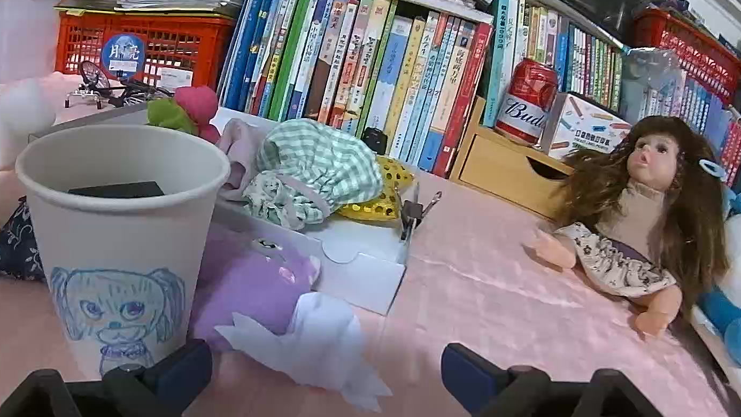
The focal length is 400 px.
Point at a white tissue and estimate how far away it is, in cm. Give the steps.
Location: (318, 350)
Opposite edges: (293, 380), (337, 299)
Apparent span = sqrt((337 - 293)^2 + (380 - 299)^2) = 92 px
True span ≈ 3.7 cm
Distance from the camera = focal length * true span / apparent span = 400 * 3.7 / 92 = 16.1 cm
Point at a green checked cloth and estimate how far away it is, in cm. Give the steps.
Location: (315, 169)
Opposite edges: (256, 158), (370, 199)
Apparent span = sqrt((370 - 256)^2 + (199 - 158)^2) = 121 px
True span ≈ 8.1 cm
Distance from the camera = focal length * true span / apparent span = 400 * 8.1 / 121 = 26.8 cm
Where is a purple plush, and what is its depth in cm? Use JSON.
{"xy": [255, 278], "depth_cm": 16.9}
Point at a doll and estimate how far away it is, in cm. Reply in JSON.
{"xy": [642, 220], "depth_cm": 32.6}
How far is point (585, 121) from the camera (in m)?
0.443
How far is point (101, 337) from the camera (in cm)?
11.9
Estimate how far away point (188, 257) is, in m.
0.123
